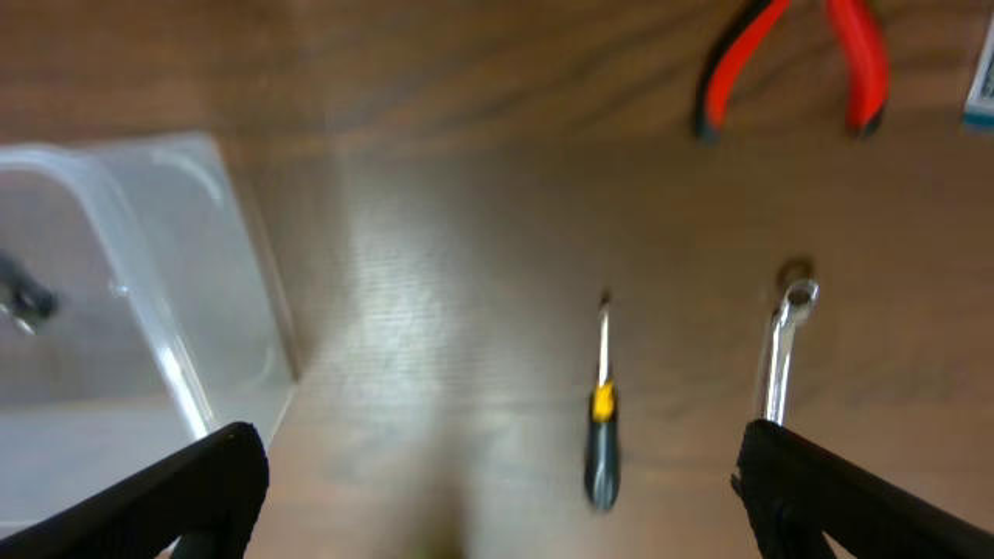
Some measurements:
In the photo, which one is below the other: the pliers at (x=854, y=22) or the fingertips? The fingertips.
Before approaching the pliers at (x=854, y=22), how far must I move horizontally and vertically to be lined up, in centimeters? Right: 15.6 centimetres; up: 8.2 centimetres.
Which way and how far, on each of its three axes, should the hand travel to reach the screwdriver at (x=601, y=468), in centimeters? Right: 6.8 centimetres; down: 16.9 centimetres; forward: 16.6 centimetres.
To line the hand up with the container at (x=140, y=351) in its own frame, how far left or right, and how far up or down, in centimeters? Left: 22.1 centimetres; down: 10.0 centimetres.
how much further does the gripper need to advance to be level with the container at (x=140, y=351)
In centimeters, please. 19.0 centimetres.
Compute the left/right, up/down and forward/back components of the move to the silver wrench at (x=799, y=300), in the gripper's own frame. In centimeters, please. Right: 16.9 centimetres; down: 5.6 centimetres; forward: 17.7 centimetres.
